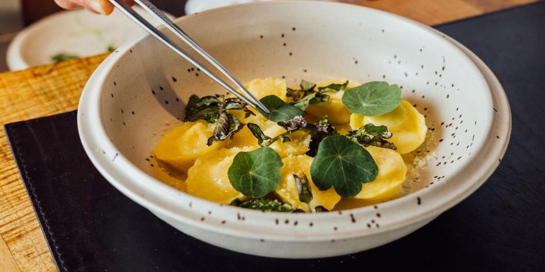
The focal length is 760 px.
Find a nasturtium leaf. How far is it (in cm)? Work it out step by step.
Position in the image: (342, 166)
Endpoints: (314, 158), (376, 175)
Size in the image = √((376 − 314)² + (175 − 158)²) = 64 px
Physical size ≈ 3.4 cm
Distance = focal length × physical size / size in the image = 760 × 3.4 / 64 = 40.4 cm
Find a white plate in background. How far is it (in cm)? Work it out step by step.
Position in the image: (72, 37)
Endpoints: (8, 50), (171, 15)
Size in the image = √((171 − 8)² + (50 − 15)²) = 167 px
Physical size ≈ 18.3 cm
Distance = focal length × physical size / size in the image = 760 × 18.3 / 167 = 83.3 cm
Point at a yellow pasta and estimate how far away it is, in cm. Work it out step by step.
Position in the image: (398, 126)
Endpoints: (350, 115), (426, 132)
Size in the image = √((426 − 350)² + (132 − 115)²) = 78 px
Physical size ≈ 4.6 cm
Distance = focal length × physical size / size in the image = 760 × 4.6 / 78 = 44.8 cm
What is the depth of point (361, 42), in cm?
53.3
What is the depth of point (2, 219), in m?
0.43
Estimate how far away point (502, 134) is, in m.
0.40
